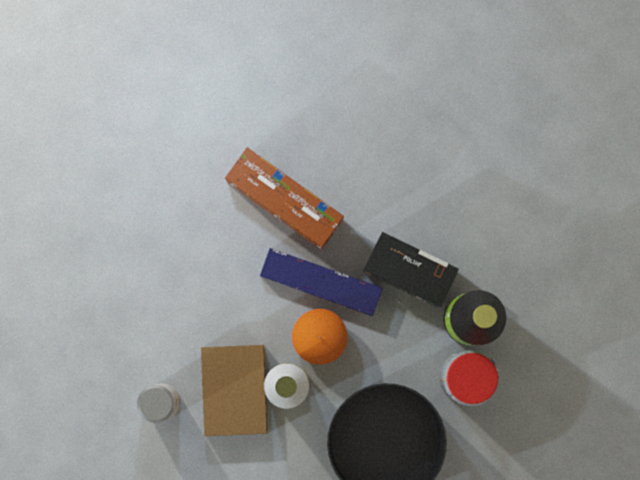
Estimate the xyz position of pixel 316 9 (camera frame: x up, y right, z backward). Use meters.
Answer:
(0.341, -0.005, -3.106)

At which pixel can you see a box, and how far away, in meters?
(410, 270), 3.010 meters

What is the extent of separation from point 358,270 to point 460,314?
0.260 metres

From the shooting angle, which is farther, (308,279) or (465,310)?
(308,279)

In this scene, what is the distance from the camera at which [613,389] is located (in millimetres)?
3077

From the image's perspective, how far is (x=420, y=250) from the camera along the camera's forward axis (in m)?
3.012

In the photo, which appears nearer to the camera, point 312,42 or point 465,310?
point 465,310

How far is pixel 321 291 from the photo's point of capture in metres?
3.049

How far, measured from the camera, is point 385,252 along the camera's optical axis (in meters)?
3.011

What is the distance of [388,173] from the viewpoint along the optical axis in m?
3.094

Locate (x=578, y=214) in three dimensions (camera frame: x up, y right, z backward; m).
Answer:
(0.038, 0.380, -3.091)

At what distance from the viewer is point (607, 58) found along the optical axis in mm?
3103

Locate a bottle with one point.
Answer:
(286, 385)

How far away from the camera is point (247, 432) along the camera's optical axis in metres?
3.038

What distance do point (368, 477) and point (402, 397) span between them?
12.7cm

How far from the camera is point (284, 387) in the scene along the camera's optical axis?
2.878 metres

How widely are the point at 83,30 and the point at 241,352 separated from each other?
0.531 m

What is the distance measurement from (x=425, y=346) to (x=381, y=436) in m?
0.146
